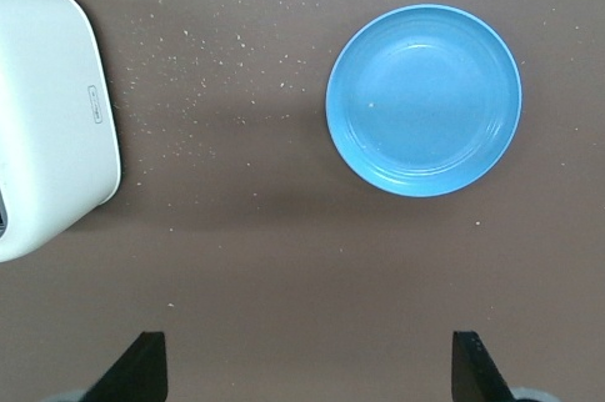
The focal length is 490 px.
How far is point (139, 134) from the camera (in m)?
0.527
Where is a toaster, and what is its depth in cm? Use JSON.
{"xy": [26, 154], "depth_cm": 37.5}
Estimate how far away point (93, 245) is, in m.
0.567
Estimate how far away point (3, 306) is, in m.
0.592
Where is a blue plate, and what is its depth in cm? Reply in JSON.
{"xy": [424, 100], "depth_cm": 50.6}
